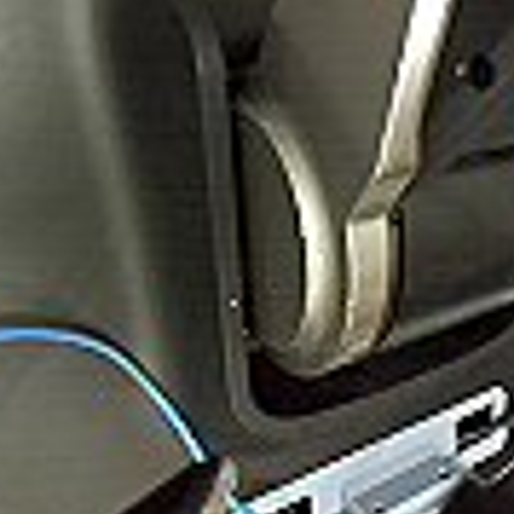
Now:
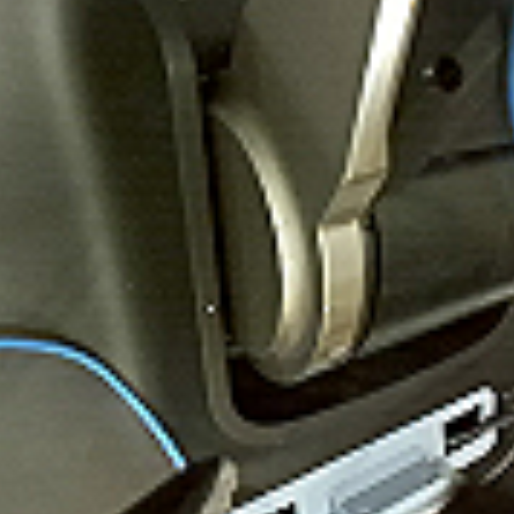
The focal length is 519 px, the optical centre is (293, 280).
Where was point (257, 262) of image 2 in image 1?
[280, 257]
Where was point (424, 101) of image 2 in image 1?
[456, 98]
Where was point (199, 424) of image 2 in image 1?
[217, 415]
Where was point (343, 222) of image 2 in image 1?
[372, 216]
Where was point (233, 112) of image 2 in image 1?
[261, 108]
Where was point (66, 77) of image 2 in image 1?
[95, 73]
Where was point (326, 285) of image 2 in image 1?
[351, 280]
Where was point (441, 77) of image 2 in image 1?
[475, 75]
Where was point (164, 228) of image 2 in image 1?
[188, 222]
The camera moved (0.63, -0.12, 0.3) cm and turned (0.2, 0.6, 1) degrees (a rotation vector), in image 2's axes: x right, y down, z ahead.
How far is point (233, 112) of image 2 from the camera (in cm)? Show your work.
Same point in image 1: (261, 108)
Lens distortion: small
Without the rotation = (261, 108) rotated by (-0.2, -0.6, -1) degrees = (253, 111)
Parallax in x = 253 - 233 = 20 px
Pixels from centre = 253 - 293 = -40 px
Depth = (focal length * move right - pixels from centre * move ahead) / parallax = (519 * 0.63 - (-40) * 0.3) / 20 = (326.97 - (-12)) / 20 = 338.97 / 20 = 16.9 cm
